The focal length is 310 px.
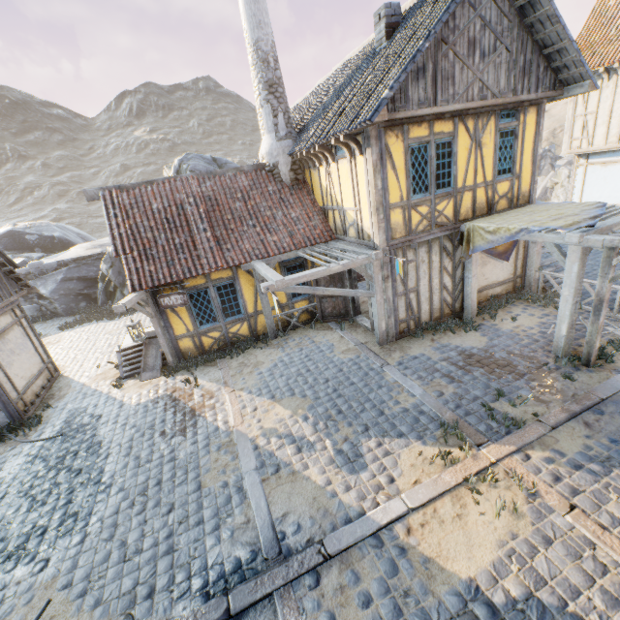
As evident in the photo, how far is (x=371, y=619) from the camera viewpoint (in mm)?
3793

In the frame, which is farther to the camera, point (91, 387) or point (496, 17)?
point (91, 387)

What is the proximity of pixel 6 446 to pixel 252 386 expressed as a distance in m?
6.54

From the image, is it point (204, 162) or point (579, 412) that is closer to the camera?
point (579, 412)

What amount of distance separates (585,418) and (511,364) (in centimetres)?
194

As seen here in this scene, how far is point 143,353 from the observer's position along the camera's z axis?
10.5 meters

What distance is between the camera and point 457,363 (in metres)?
8.03

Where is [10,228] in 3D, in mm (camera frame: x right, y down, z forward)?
(-24633, -6725, 25469)

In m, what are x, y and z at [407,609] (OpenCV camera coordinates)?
(1.20, 3.69, 3.82)

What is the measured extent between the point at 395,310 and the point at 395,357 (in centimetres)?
141

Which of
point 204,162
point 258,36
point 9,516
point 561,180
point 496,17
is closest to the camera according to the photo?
point 9,516

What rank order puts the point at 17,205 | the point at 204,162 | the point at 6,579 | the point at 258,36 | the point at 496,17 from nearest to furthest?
the point at 6,579, the point at 496,17, the point at 258,36, the point at 204,162, the point at 17,205

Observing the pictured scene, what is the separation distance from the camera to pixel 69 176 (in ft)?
210

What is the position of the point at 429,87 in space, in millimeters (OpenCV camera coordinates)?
(2768, -5144, 7172)

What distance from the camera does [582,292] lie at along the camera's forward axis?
10.4 meters

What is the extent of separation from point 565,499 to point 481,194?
7726 millimetres

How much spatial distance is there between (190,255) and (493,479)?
926cm

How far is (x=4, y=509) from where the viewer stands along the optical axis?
628 cm

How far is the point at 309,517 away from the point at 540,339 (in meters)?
7.51

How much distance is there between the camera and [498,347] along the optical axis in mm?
8383

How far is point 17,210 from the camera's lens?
5175 centimetres

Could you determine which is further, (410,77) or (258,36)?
(258,36)

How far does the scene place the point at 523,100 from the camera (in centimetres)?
823
